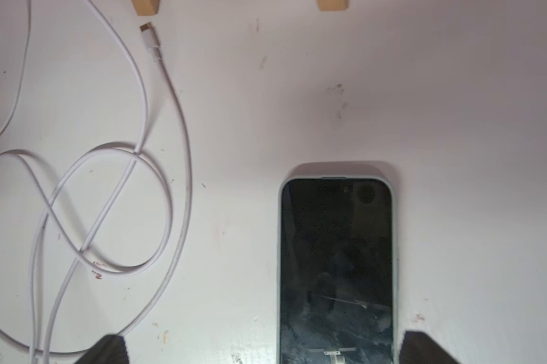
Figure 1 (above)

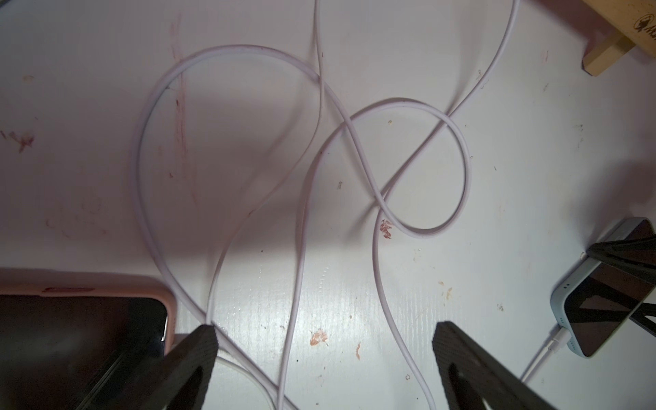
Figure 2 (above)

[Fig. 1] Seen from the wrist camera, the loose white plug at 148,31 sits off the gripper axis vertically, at 2.7 inches up.
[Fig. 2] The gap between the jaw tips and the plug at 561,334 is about 10.7 inches.
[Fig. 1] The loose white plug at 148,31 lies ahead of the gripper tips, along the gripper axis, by 8.9 inches.
